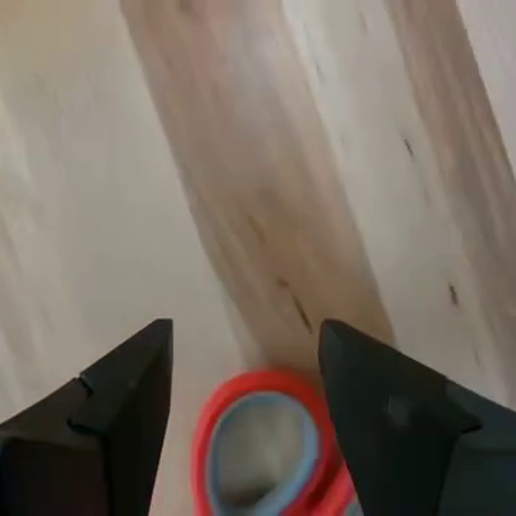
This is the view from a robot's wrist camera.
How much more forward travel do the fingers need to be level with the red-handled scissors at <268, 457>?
about 0.016 m
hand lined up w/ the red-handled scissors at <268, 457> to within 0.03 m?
nope
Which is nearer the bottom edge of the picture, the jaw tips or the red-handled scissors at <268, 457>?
the red-handled scissors at <268, 457>
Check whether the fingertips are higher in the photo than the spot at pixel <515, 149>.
nope
